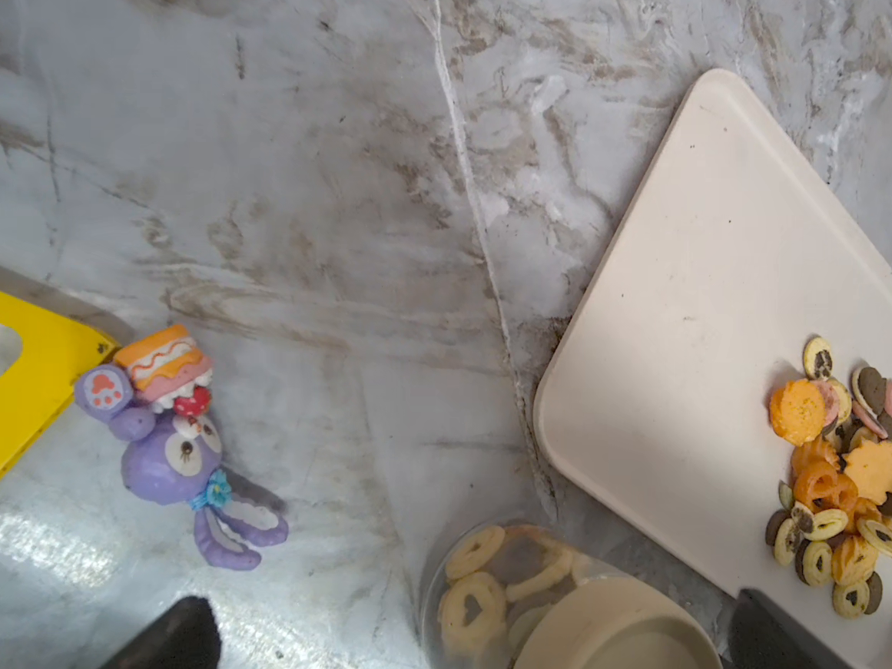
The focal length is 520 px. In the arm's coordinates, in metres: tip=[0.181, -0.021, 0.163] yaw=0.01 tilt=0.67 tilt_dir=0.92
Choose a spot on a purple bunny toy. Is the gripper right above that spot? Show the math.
Purple bunny toy: pixel (174, 469)
Where the gripper would land: (326, 462)
Gap right in the image ~ -0.058 m
Gap up in the image ~ 0.008 m
Image right, in the arm's axes = (cos(yaw), sin(yaw)) = (cos(0.01), sin(0.01)) = (1.000, 0.010)
Image up, in the arm's axes = (-sin(yaw), cos(yaw)) = (-0.010, 1.000)
Move = gap right * image right + gap up * image up = -0.058 * (1.000, 0.010) + 0.008 * (-0.010, 1.000) = (-0.058, 0.007) m
New position = tip + move = (0.181, -0.021) + (-0.058, 0.007) = (0.123, -0.014) m
Distance to move = sqrt((-0.058)**2 + 0.007**2) = 0.058 m
Lined up (within 0.02 m)? 0.058 >= 0.02, so no
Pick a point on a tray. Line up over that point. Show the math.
Tray: pixel (742, 264)
Where the gripper would land: (326, 462)
Gap right in the image ~ 0.265 m
Gap up in the image ~ 0.099 m
Image right, in the arm's axes = (cos(yaw), sin(yaw)) = (cos(0.01), sin(0.01)) = (1.000, 0.010)
Image up, in the arm's axes = (-sin(yaw), cos(yaw)) = (-0.010, 1.000)
Move = gap right * image right + gap up * image up = 0.265 * (1.000, 0.010) + 0.099 * (-0.010, 1.000) = (0.264, 0.102) m
New position = tip + move = (0.181, -0.021) + (0.264, 0.102) = (0.445, 0.081) m
Distance to move = sqrt(0.264**2 + 0.102**2) = 0.283 m
Already lined up (within 0.02 m)? 0.283 >= 0.02, so no
